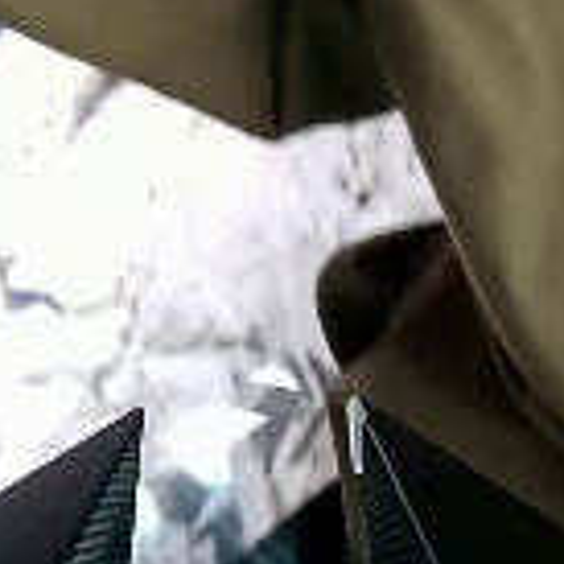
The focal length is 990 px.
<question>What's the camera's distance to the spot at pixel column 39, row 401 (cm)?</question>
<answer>33.4 centimeters</answer>
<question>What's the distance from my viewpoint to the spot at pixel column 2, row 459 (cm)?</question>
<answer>33.1 centimeters</answer>
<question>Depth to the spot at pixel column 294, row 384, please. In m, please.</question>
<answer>0.384 meters</answer>
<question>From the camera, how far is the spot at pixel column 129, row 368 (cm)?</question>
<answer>35.1 centimeters</answer>
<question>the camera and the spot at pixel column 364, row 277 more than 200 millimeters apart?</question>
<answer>yes</answer>
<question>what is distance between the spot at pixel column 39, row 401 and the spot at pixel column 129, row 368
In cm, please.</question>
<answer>3.5 centimeters</answer>
